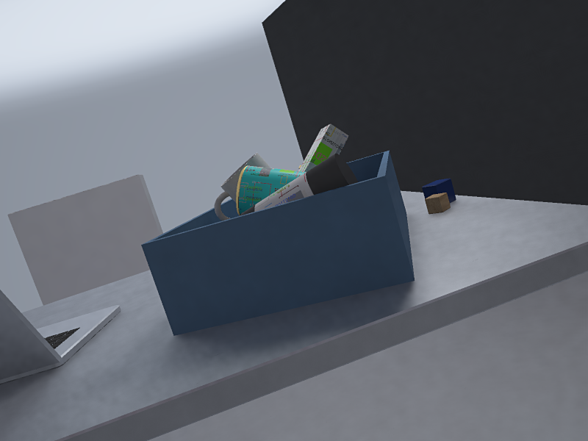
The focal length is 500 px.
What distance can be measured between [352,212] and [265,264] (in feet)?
0.39

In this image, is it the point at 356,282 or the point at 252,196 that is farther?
the point at 252,196

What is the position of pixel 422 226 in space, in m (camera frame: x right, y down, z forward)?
(0.202, 0.009, 0.791)

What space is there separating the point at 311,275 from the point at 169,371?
0.18m

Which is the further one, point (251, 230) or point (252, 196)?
point (252, 196)

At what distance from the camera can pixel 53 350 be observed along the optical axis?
2.064 feet

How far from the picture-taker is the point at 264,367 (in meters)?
0.46

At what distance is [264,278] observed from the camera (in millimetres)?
583

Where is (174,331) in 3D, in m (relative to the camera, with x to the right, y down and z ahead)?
(-0.147, 0.137, 0.620)

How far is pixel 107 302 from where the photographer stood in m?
0.97

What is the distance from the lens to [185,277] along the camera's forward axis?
1.977ft

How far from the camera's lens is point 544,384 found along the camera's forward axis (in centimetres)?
176.7

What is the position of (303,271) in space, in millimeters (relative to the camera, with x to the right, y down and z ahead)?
(11, 58, 572)

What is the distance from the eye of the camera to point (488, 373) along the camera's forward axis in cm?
194.2

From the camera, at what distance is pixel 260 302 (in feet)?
1.94

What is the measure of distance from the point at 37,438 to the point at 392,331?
1.095 feet

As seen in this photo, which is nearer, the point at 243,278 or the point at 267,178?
the point at 243,278

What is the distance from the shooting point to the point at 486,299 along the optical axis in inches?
19.28

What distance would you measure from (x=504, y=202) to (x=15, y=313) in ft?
2.26

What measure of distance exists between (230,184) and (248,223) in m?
0.20

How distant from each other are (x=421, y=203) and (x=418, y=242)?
287 mm
